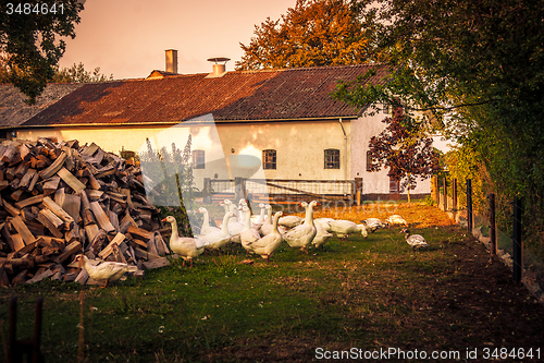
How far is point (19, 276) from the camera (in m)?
8.293
